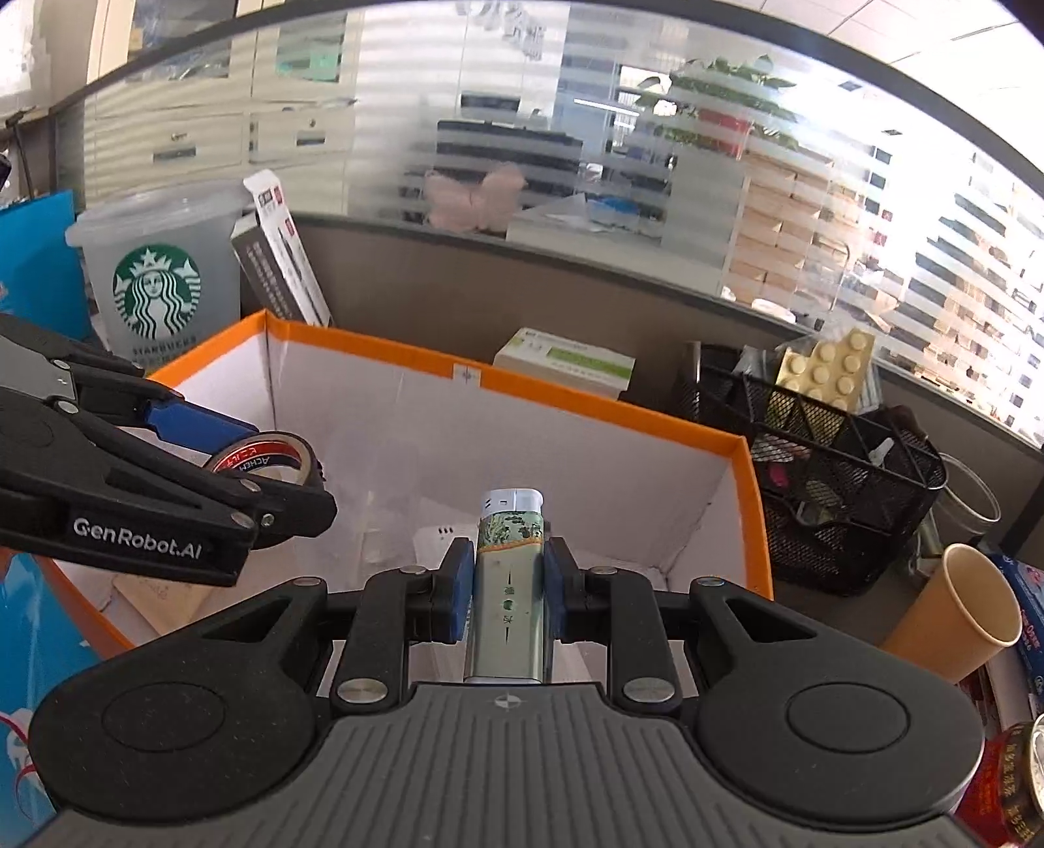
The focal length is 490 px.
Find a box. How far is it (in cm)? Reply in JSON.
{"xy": [571, 363], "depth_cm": 33.8}
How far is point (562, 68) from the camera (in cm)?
27.0
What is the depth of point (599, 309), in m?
0.349
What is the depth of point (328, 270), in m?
0.411
